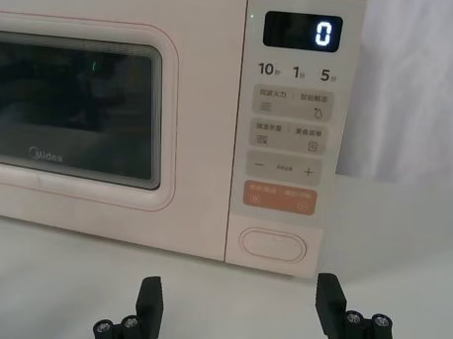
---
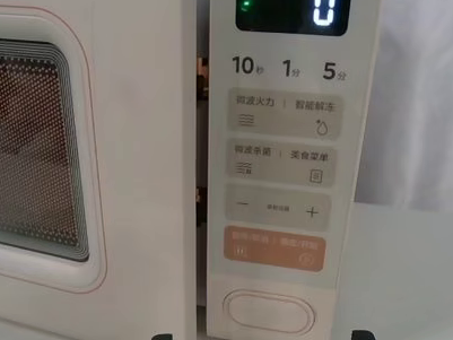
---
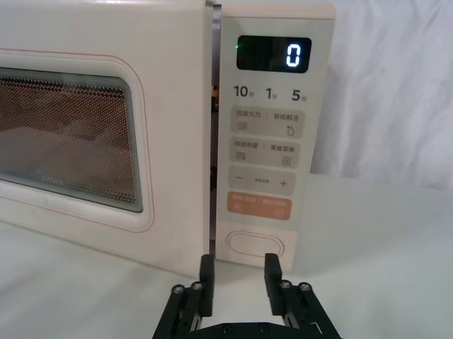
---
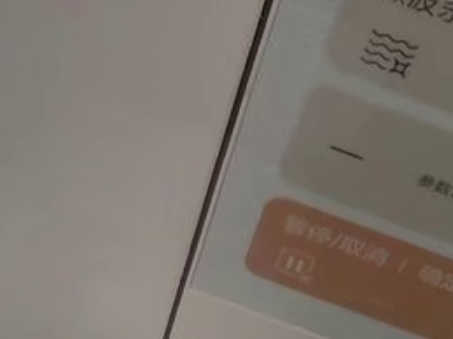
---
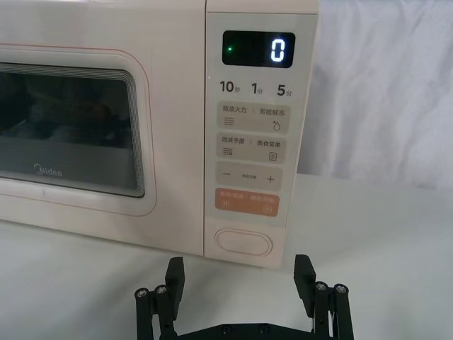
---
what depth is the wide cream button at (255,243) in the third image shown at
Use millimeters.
Approximately 280 mm
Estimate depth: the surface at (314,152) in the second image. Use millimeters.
Approximately 234 mm
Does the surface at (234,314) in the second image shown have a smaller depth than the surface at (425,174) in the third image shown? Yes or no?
Yes
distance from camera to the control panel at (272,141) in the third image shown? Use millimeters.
Approximately 232 mm
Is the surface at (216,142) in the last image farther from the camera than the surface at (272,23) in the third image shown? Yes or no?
Yes
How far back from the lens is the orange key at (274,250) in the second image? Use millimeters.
Approximately 258 mm
